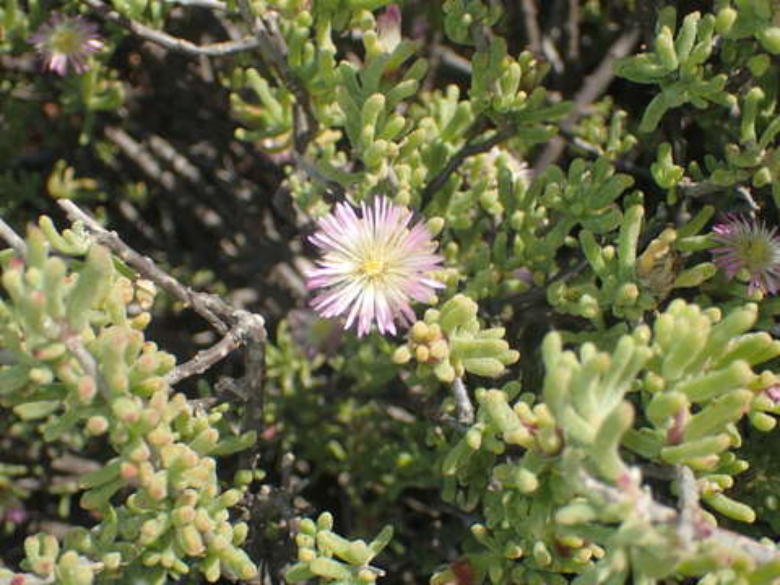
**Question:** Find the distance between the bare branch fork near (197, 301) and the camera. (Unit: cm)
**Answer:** Close to 22.6 cm.

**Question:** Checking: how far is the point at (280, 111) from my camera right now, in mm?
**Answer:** Its depth is about 271 mm.

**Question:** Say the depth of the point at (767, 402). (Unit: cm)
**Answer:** The depth is 20.8 cm.

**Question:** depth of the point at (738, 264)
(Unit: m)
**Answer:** Approximately 0.230 m.

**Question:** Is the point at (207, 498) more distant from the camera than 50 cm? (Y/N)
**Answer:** N.

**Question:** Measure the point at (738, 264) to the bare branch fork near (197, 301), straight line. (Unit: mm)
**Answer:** Around 91 mm.

